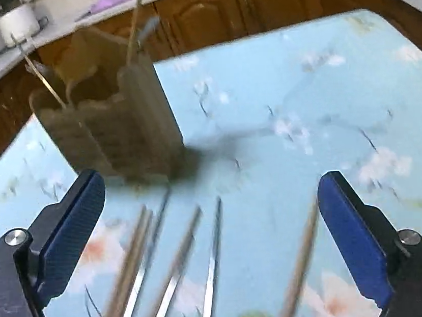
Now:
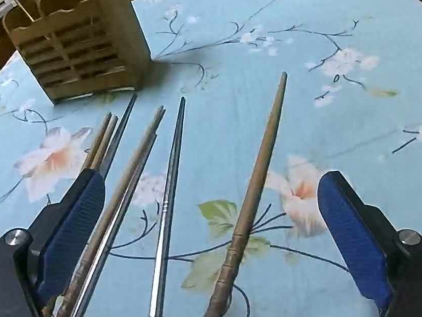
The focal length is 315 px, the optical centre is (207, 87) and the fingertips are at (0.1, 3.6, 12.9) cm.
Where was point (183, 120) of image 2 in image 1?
[220, 224]
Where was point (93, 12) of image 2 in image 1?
[126, 108]
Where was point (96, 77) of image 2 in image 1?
[129, 166]
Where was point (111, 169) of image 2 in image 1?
[150, 270]
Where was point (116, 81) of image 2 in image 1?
[150, 171]
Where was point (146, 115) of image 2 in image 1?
[183, 214]
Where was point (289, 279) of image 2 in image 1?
out of view
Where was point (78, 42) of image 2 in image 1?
[109, 133]
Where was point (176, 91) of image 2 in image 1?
[212, 189]
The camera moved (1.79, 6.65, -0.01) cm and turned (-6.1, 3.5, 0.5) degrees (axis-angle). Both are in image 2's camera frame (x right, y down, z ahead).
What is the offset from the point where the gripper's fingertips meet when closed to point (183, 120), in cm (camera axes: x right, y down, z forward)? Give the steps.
In image 1: (220, 224)
Lens distortion: too large to triangulate
Depth ≈ 28.0 cm
Right of the camera = (x - centre x) × depth / focal length = (183 - 207) × 28.0 / 315 = -2.1 cm
Down from the camera = (y - centre y) × depth / focal length = (120 - 87) × 28.0 / 315 = 2.9 cm
Offset = (right, down, depth) - fingertips = (-2.1, 2.9, 28.0) - (0.1, 3.6, 12.9) = (-2.2, -0.7, 15.1) cm
Between the fingers? no
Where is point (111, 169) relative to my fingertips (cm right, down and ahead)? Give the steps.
In image 1: (150, 270)
Lens distortion: too large to triangulate
Depth ≈ 25.6 cm
Right of the camera ≈ -8.3 cm
Down from the camera ≈ 7.0 cm
Offset = (right, down, depth) - fingertips = (-8.3, 7.0, 25.6) - (0.1, 3.6, 12.9) = (-8.4, 3.4, 12.7) cm
Between the fingers? no
